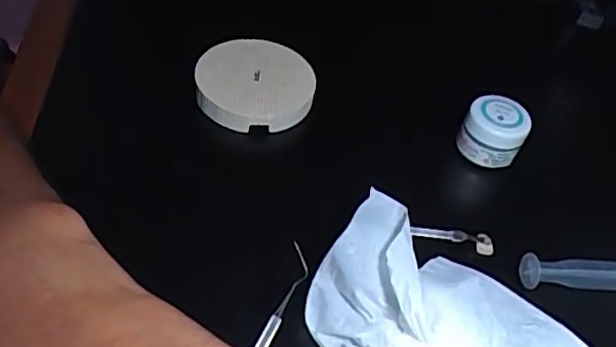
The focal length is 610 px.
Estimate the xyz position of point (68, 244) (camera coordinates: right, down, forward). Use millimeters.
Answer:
(-67, 20, 166)

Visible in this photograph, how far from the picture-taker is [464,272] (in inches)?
10.58

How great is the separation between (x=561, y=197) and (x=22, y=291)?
2.117 ft

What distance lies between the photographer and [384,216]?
0.263 m

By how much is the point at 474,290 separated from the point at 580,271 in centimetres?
6.4

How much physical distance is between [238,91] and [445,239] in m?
0.140

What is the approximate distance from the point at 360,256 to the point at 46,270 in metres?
0.131

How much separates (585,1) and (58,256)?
424mm

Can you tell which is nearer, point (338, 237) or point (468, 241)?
point (338, 237)

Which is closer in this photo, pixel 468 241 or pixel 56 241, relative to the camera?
pixel 56 241

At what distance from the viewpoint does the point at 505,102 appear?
0.340 m

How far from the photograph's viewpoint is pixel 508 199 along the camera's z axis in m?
0.698

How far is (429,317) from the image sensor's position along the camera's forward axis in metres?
0.255

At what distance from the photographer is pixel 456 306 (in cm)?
25.2

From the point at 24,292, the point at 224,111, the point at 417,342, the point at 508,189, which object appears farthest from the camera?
the point at 508,189

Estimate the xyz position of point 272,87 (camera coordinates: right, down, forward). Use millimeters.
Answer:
(-21, -49, 350)

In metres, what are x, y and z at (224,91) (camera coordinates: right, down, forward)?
(-0.048, -0.047, 0.350)

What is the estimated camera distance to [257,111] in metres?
0.335

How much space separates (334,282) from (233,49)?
6.85 inches

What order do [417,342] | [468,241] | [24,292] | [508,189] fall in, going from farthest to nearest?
[508,189] → [468,241] → [417,342] → [24,292]

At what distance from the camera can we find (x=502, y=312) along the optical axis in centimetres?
25.4

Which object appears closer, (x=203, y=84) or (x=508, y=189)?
(x=203, y=84)

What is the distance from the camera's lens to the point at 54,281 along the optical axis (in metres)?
0.155
